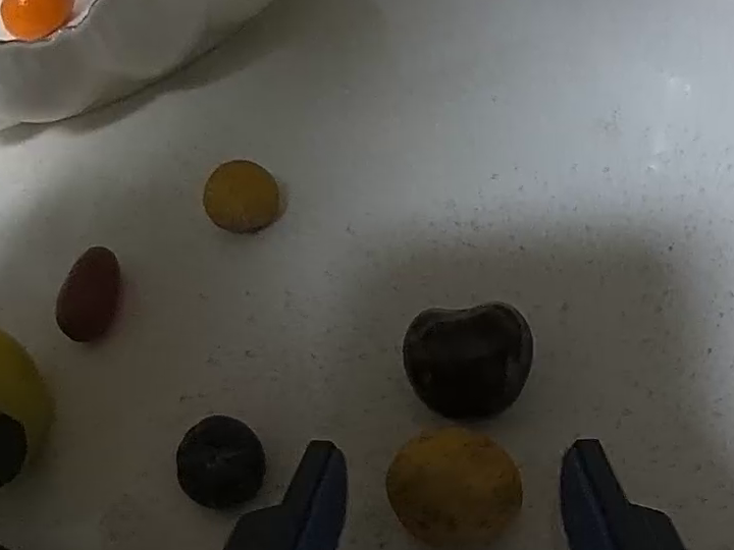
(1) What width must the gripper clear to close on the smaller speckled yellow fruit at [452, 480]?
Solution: Around 3 centimeters, I'd say.
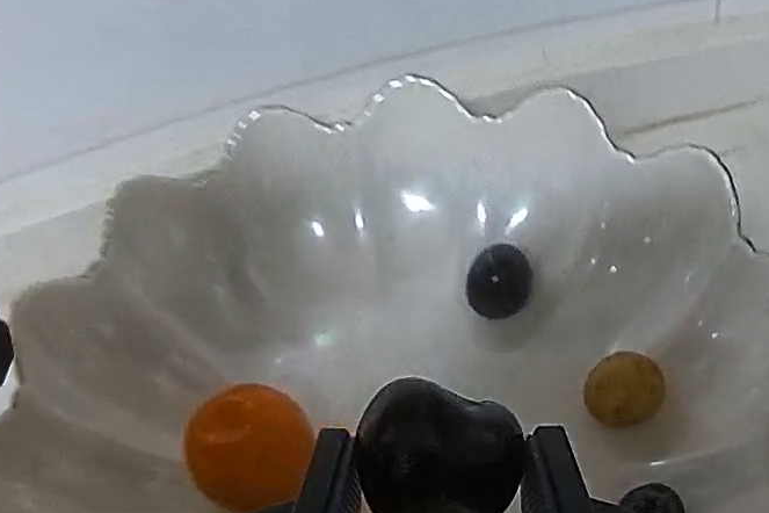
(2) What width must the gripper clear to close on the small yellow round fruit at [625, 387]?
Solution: Around 3 centimeters, I'd say.
